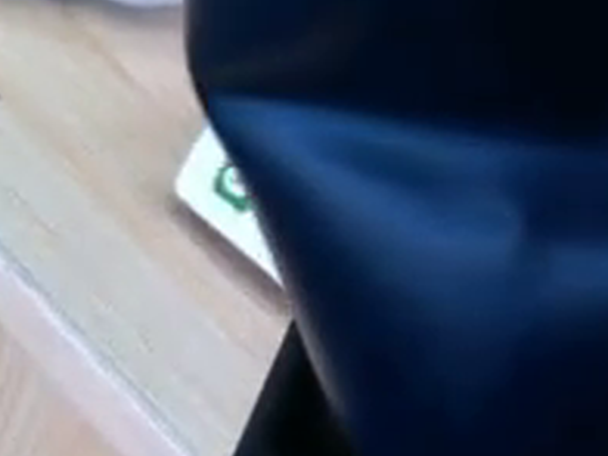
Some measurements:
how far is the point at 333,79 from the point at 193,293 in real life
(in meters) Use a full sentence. The direct distance between the point at 193,293 and the point at 333,79 works out to 0.314 m.
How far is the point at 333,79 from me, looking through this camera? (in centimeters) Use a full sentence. Seen from the camera, the point at 333,79 lies at a depth of 5.6 cm.
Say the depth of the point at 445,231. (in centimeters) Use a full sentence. Looking through the camera, the point at 445,231 is about 5.6 cm away.
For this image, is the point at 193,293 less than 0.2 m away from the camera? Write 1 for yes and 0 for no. 0
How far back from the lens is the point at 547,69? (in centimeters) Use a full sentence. The point at 547,69 appears at a camera distance of 5.2 cm.
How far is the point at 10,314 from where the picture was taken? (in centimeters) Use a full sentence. Looking through the camera, the point at 10,314 is about 32.7 cm away.
